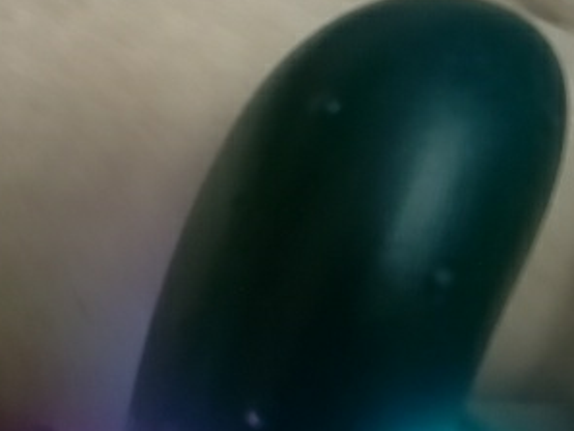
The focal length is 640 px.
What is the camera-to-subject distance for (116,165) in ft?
0.23

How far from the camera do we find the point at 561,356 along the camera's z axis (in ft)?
0.26

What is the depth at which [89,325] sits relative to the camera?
0.07 metres

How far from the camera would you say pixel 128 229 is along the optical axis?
70 millimetres

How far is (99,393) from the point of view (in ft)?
0.23

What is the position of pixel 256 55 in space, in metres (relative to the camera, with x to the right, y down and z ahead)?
(-0.003, -0.018, 0.070)

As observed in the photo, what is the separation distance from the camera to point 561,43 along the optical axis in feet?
0.25

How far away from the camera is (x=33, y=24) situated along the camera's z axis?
0.07m

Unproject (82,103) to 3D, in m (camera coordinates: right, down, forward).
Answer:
(-0.022, -0.012, 0.067)

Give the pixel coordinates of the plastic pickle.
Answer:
(358,331)

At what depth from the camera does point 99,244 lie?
6.9 centimetres
